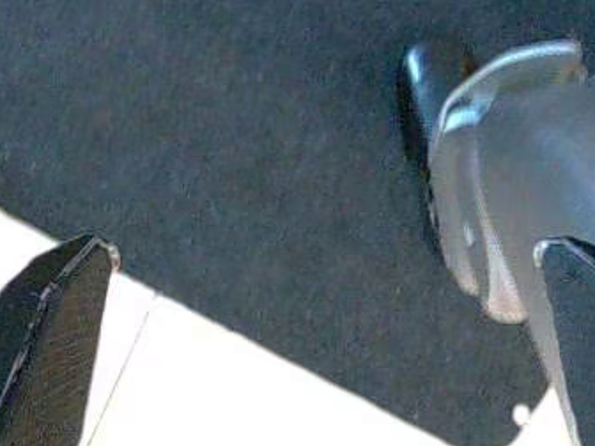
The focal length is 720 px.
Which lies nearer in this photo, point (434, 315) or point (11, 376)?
point (11, 376)

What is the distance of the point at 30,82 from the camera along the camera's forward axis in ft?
2.117

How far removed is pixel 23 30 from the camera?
0.630 meters

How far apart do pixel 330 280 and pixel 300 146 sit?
5.13 inches

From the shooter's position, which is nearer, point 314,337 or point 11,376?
point 11,376

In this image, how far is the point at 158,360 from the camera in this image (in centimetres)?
72.8

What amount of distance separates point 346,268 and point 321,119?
14.1 cm

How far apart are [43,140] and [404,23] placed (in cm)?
34.4

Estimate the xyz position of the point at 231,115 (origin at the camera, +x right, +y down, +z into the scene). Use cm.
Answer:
(-5.9, -9.5, 63.0)

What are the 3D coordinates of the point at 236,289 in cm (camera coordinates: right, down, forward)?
(-5.8, 6.1, 68.5)

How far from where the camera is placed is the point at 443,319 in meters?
0.683

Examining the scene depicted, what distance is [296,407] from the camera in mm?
711

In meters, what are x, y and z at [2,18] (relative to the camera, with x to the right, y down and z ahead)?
(-0.264, -0.183, 0.628)

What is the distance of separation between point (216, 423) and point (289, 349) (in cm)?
12.0

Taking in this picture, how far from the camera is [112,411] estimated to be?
746mm

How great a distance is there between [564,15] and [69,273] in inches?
23.18

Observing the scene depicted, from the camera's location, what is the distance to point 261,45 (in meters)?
0.608

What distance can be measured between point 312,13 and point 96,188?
25.8 cm

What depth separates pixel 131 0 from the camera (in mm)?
615

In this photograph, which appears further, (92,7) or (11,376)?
(92,7)

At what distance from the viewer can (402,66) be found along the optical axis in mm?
604
